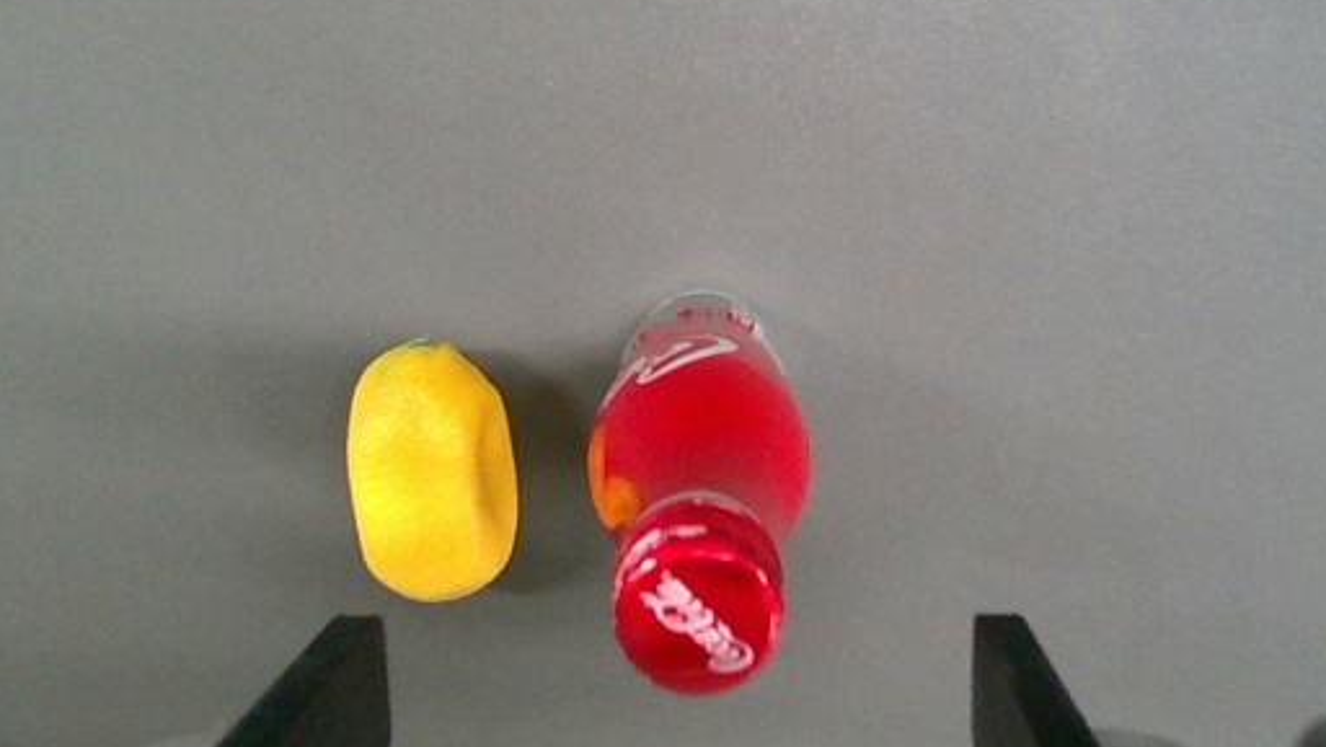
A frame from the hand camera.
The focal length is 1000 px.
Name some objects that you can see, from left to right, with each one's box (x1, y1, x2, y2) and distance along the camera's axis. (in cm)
yellow mango: [346, 339, 520, 602]; 28.2 cm
red bottle: [589, 292, 812, 693]; 18.6 cm

